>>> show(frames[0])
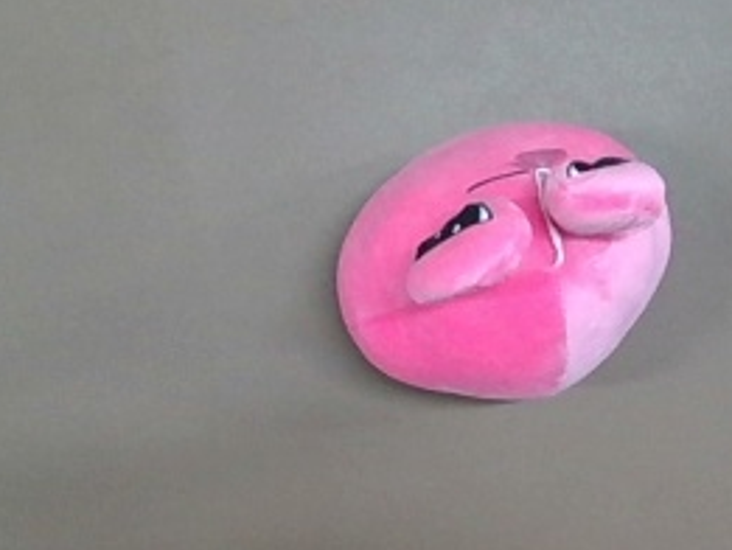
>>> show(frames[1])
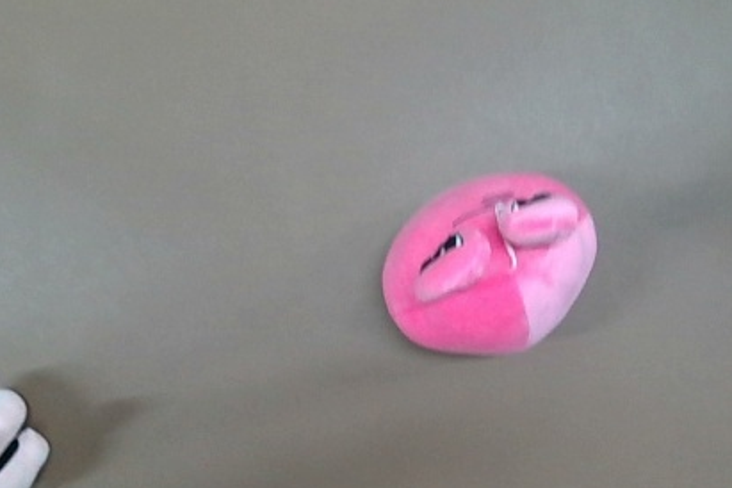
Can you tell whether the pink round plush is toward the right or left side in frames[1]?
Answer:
right
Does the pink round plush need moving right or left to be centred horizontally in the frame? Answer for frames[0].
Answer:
left
